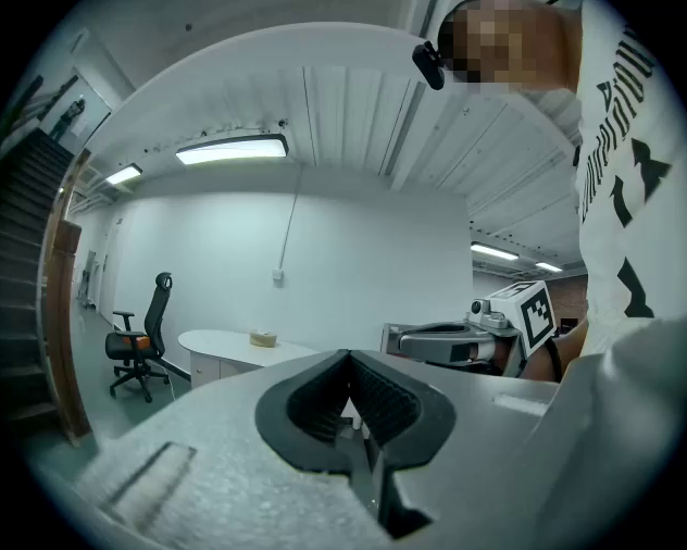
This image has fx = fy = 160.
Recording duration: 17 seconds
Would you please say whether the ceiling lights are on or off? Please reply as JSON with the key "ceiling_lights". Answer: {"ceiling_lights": "on"}
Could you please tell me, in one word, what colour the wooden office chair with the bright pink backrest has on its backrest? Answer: Black
Is the point at (x=223, y=363) farther from the camera than the spot at (x=239, y=346), or is it the other way around? Tell me briefly. Answer: The spot at (x=239, y=346), it's more distant.
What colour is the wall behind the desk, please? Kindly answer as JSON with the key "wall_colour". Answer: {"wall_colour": "white"}
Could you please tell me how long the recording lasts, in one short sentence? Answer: The recording lasts 17 seconds.
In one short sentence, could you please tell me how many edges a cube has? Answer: A cube has 12 edges.
